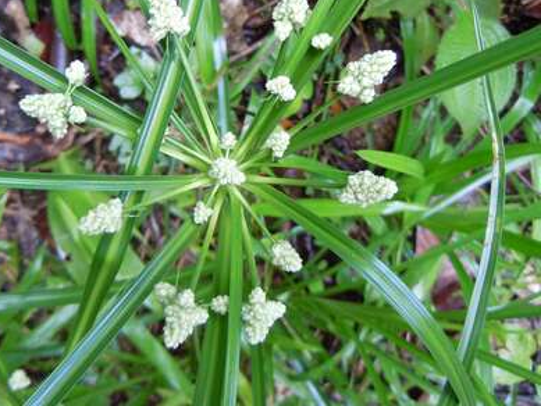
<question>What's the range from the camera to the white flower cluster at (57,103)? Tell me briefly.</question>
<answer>Looks like 21.1 cm.</answer>
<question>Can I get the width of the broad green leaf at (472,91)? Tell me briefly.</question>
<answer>2.6 cm, roughly.</answer>
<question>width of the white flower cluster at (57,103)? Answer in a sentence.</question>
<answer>I'd say 1.4 cm.</answer>
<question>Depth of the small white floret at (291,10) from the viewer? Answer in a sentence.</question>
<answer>It's about 22.1 cm away.</answer>
